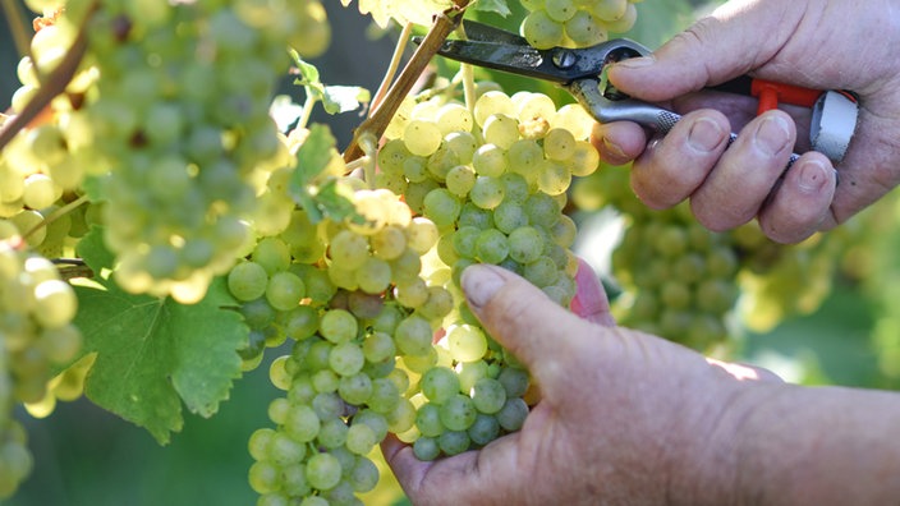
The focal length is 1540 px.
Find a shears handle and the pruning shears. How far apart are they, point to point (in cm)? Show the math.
Shears handle: at (770, 93), depth ≈ 68.7 cm
Pruning shears: at (632, 109), depth ≈ 64.9 cm
Gap in the image plane ≈ 6.7 cm
Depth gap = 68.7 − 64.9 = 3.8 cm
Distance = √(gap in the image plane² + depth gap²) = √(6.7² + 3.8²) = 7.7 cm
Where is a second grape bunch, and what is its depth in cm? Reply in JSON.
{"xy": [492, 225], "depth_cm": 59.5}
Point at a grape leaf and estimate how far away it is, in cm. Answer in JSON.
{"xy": [155, 348], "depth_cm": 56.9}
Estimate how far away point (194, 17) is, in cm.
46.1
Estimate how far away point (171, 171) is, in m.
0.454
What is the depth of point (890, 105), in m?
0.710
